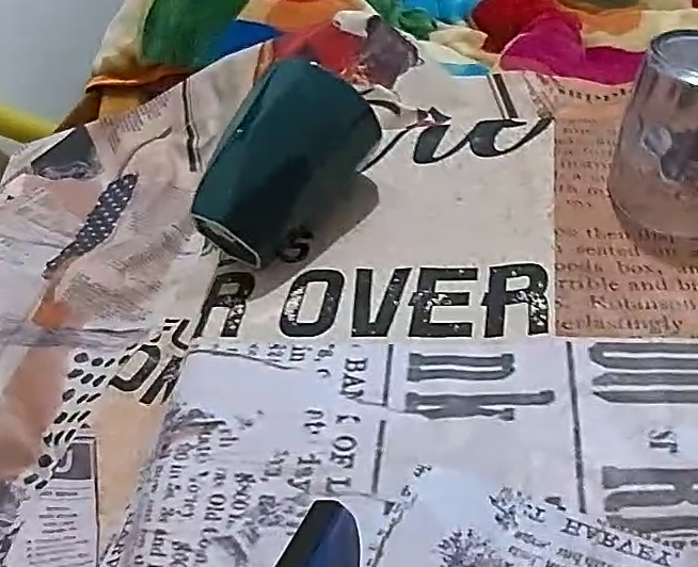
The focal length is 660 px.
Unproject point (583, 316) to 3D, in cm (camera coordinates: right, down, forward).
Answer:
(9.8, 1.3, 26.4)

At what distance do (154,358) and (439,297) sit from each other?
0.658 ft

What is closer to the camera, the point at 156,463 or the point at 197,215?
the point at 156,463

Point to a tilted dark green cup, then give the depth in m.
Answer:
(282,159), 0.302 m

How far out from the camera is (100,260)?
50.0 centimetres

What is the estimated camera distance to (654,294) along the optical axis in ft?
0.86

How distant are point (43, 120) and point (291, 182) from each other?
50.71 inches

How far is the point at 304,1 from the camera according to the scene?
0.65 meters

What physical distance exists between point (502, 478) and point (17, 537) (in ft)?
0.83

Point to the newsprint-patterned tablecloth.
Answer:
(442, 404)

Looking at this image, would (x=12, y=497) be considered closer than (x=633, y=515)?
No

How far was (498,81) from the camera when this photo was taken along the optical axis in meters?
0.56

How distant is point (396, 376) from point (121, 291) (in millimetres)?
296

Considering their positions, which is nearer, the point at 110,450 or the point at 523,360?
the point at 523,360

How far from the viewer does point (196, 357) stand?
0.30 m

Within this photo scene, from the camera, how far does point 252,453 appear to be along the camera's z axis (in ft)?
0.84

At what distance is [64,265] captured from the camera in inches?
18.79

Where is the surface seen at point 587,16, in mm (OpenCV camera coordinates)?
(252, -312, 671)

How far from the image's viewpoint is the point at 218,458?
259 mm
